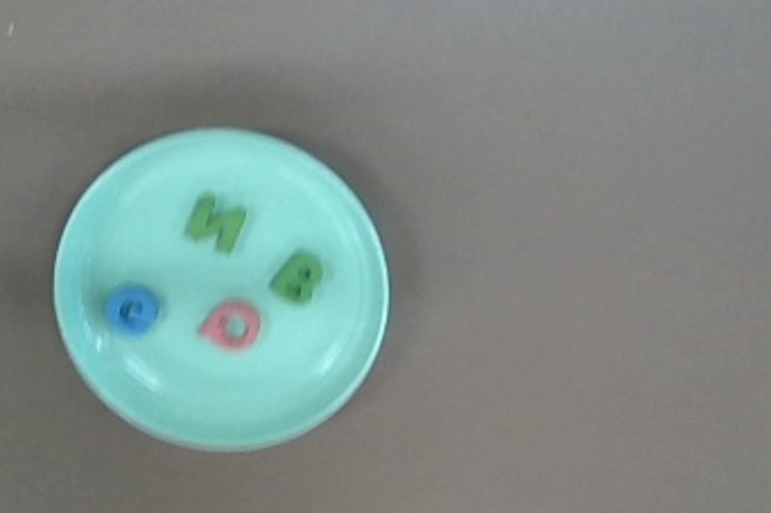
- Please say whether the green plate at <222, 288> is narrow enough for gripper fingers that open to 10 centimetres. Reply YES or NO.
- NO
- Work out the camera-relative left/right, up/down and forward/back move that takes the small green letter at <206, 222> to the spot where the green plate at <222, 288> is.
- 0.7 centimetres right; 4.0 centimetres down; 1.2 centimetres forward
